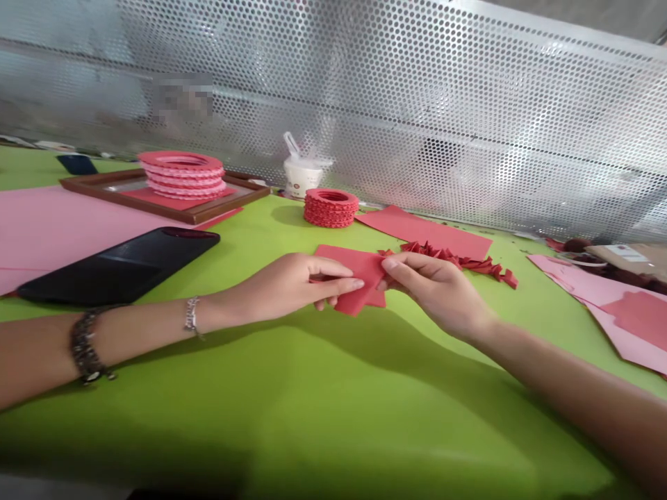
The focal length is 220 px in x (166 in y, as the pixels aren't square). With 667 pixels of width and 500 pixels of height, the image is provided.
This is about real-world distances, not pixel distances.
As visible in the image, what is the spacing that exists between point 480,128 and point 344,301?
185.8 centimetres

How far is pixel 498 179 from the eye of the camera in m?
1.173

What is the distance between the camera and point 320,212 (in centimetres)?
42.3

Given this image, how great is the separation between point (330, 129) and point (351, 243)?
1.417 meters

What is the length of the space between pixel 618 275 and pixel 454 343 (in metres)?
0.560

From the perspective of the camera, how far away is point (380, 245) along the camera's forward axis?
0.409 meters

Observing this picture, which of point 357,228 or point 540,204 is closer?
point 357,228

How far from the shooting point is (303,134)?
139.0 centimetres

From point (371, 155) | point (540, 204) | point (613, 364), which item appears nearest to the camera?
point (613, 364)

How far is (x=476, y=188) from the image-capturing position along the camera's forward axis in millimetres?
1128

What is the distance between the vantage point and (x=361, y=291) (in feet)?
0.644

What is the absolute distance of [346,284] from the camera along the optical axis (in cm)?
18.6

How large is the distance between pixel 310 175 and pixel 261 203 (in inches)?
6.29

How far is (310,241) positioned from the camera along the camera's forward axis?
1.244 feet

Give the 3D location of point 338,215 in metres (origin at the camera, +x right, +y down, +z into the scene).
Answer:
(0.012, -0.090, 0.433)

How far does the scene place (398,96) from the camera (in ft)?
4.039

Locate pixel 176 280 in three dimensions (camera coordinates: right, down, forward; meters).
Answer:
(-0.162, 0.042, 0.250)

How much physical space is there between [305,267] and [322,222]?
279mm

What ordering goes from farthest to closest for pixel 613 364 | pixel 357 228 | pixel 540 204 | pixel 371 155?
pixel 371 155 > pixel 540 204 > pixel 357 228 > pixel 613 364

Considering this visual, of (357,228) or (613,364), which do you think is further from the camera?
(357,228)

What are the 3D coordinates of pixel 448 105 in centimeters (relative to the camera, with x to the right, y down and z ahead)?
(70.1, -116.7, 126.5)

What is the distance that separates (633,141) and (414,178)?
164.3cm
